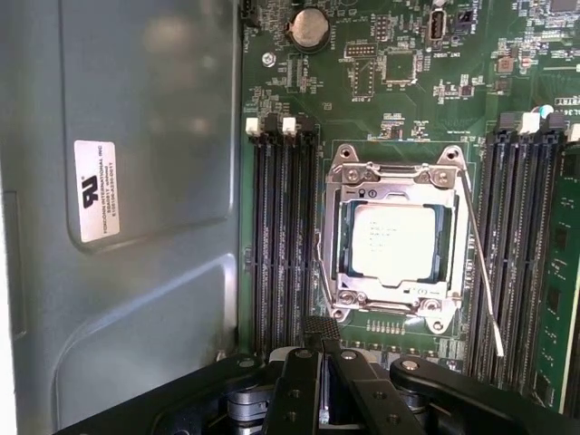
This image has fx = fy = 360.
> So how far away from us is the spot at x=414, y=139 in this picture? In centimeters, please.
Roughly 18.9 centimeters from the viewpoint.
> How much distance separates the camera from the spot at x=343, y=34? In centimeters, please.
I'd estimate 19.2 centimeters.
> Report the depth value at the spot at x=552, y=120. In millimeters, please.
It's roughly 158 millimeters from the lens.
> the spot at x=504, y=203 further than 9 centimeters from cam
yes
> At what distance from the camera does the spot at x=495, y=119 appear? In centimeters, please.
It's 18.0 centimeters away.
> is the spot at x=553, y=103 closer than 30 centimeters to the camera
yes
